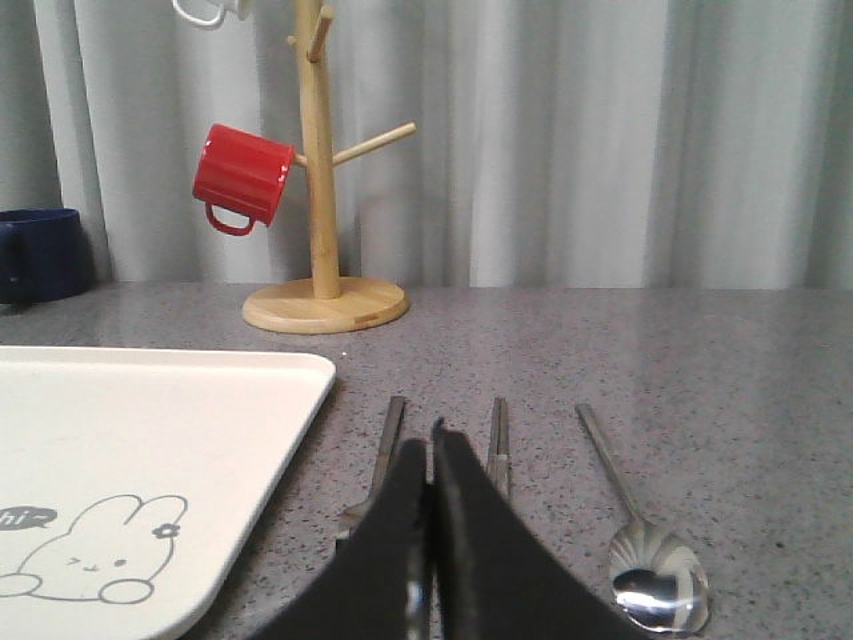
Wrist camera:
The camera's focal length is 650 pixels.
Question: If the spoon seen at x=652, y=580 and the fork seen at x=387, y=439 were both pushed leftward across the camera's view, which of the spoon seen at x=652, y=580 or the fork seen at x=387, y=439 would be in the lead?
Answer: the fork

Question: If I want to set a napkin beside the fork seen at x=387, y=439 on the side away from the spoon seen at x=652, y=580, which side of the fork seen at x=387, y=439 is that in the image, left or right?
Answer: left

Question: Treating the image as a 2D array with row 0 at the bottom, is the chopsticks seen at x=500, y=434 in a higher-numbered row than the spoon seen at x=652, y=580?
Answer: yes

